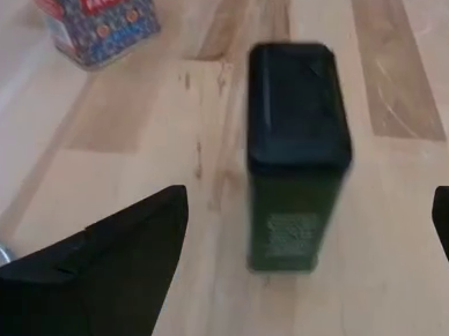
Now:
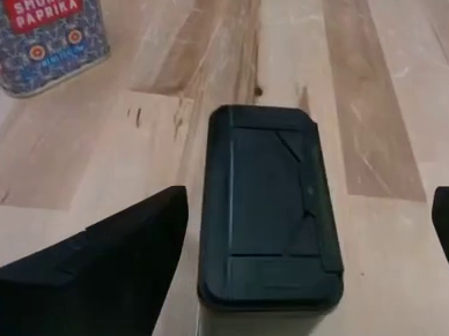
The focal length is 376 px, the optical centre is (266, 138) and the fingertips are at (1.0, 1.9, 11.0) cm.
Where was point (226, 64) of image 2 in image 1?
[260, 33]
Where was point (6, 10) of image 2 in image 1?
out of view
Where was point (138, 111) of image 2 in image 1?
[187, 75]
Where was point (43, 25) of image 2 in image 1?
[107, 7]
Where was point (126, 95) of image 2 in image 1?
[176, 63]
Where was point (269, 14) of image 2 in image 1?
out of view
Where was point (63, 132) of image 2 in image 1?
[128, 95]
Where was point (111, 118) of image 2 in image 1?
[166, 82]
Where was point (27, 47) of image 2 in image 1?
[95, 26]
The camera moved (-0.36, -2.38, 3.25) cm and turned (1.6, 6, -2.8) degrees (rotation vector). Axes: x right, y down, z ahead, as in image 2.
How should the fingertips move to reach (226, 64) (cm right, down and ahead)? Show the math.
In image 1: (260, 33)
Lens distortion: small
Corrected for the turn = (260, 33) rotated by (-1.6, -6, 2.8) degrees = (226, 42)
Parallax in y = 42 - 64 = -22 px
Pixels from centre = 42 - 138 = -96 px
Depth = (focal length · move down - pixels from centre · move ahead) / parallax = (376 · (-2.38) - (-96) · 3.25) / (-22) = (-894.88 - (-312)) / (-22) = -582.88 / (-22) = 26.5 cm
Right of the camera = (x - centre x) · depth / focal length = (226 - 266) · 26.5 / 376 = -2.8 cm
Down from the camera = (y - centre y) · depth / focal length = (64 - 138) · 26.5 / 376 = -5.2 cm
Offset = (right, down, depth) - fingertips = (-2.8, -5.2, 26.5) - (1.0, 1.9, 11.0) = (-3.8, -7.1, 15.5) cm
Between the fingers? no
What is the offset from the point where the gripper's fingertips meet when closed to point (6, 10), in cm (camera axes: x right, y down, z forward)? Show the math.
In image 1: out of view, so can't triangulate
Depth ≈ 18.3 cm
Right of the camera ≈ -12.8 cm
Down from the camera ≈ -6.3 cm
Offset = (right, down, depth) - fingertips = (-12.8, -6.3, 18.3) - (1.0, 1.9, 11.0) = (-13.8, -8.2, 7.3) cm
Between the fingers? no
